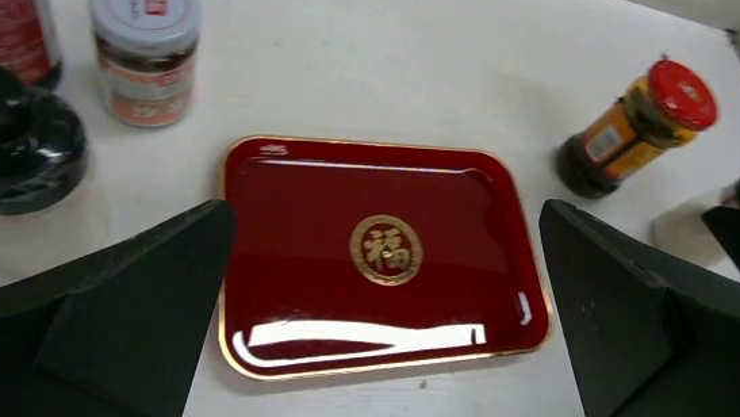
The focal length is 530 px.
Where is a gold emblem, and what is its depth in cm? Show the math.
Location: (386, 247)
Edges: (359, 223), (413, 277)
Apparent span = √((413 - 359)² + (277 - 223)²) = 76 px
Actual span ≈ 5.6 cm
Distance from the camera = focal length × actual span / apparent span = 530 × 5.6 / 76 = 39.1 cm
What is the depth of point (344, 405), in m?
0.328
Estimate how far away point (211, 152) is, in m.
0.382
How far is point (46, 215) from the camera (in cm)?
24.9
